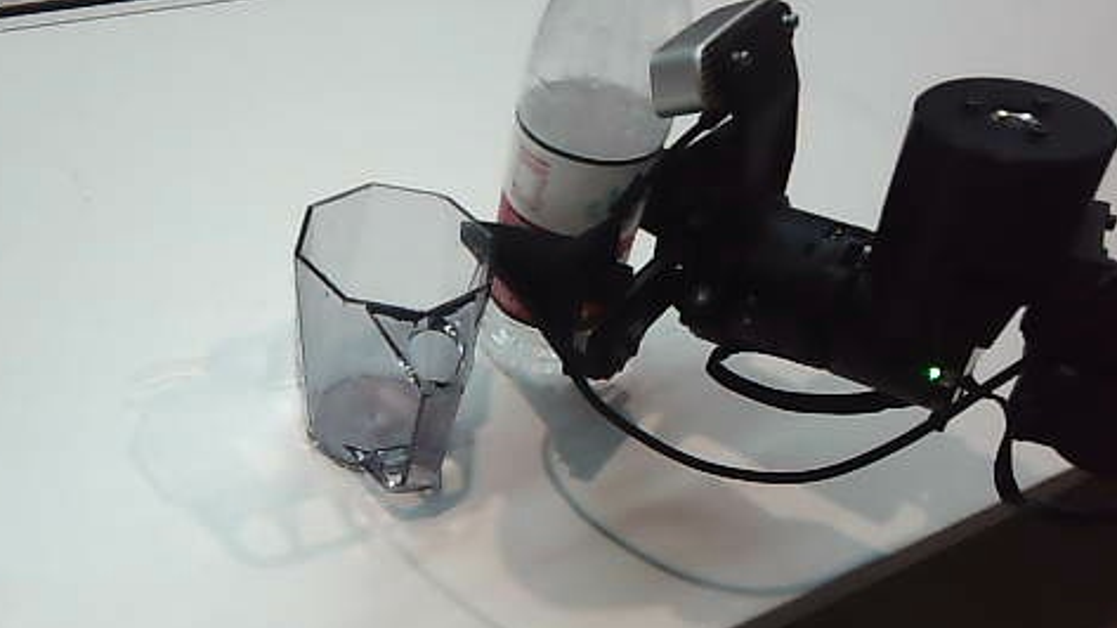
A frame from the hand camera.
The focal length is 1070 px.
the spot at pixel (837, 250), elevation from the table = 5.2 inches
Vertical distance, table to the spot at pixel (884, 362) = 4.3 inches
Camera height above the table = 14.3 inches
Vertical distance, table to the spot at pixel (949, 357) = 4.8 inches
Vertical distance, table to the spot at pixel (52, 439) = 0.0 inches
